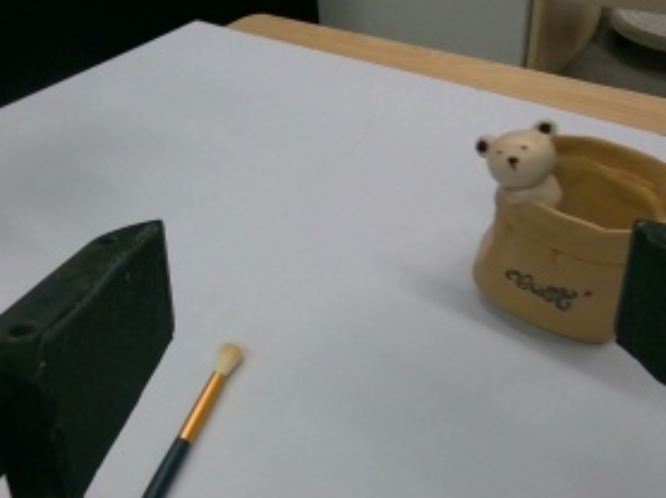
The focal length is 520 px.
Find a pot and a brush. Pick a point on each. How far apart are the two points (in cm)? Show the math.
Pot: pixel (568, 243), depth ~ 21.9 cm
Brush: pixel (190, 420), depth ~ 23.6 cm
Gap in the image plane ~ 18.4 cm
Depth gap = 23.6 - 21.9 = 1.7 cm
Straight-line distance = sqrt(gap in the image plane**2 + depth gap**2) = sqrt(18.4**2 + 1.7**2) = 18.5 cm
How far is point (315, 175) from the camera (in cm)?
38.2
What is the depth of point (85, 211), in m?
0.376
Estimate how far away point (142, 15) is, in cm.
134.9
